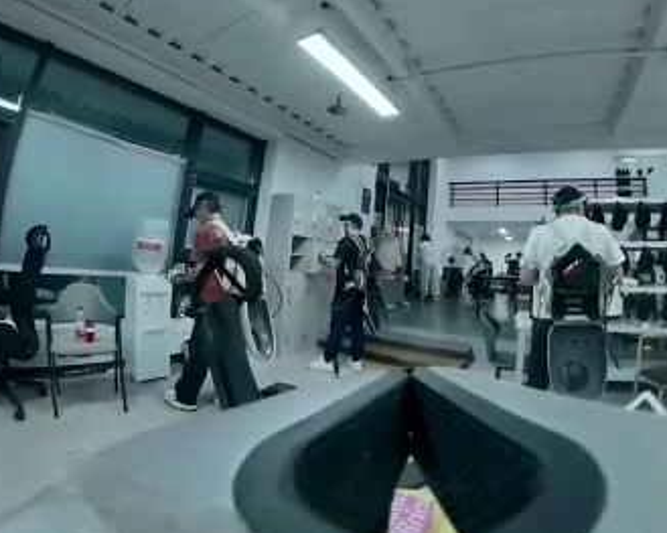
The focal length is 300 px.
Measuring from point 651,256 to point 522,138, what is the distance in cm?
189.9

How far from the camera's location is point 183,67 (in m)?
2.41

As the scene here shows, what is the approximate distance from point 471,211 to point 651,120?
2753 mm

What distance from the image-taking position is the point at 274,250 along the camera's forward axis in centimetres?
347.3

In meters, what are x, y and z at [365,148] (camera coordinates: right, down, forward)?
(0.420, -1.637, 4.040)

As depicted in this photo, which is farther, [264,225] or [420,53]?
[264,225]

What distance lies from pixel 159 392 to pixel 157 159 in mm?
2100

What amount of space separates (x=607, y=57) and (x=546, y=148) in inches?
55.52

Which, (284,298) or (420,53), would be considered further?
(284,298)

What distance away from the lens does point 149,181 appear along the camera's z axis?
9.195 ft

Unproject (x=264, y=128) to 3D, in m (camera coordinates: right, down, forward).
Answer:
(-0.860, -1.589, 3.396)

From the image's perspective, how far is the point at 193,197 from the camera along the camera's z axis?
318.4cm

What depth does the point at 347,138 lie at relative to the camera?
4109 mm

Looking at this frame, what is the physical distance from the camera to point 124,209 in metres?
2.67

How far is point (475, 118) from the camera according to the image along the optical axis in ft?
9.45

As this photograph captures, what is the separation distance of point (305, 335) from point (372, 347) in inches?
30.58

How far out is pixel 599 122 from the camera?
2301mm

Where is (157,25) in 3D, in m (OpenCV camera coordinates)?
(-1.576, -1.887, 1.967)

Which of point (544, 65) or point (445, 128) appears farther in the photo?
point (445, 128)

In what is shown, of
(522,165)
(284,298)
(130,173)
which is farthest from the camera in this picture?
(522,165)

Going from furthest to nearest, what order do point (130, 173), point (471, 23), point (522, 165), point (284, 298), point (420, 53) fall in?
point (522, 165) → point (284, 298) → point (130, 173) → point (420, 53) → point (471, 23)

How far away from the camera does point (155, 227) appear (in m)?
2.37

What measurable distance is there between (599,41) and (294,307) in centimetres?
375.1
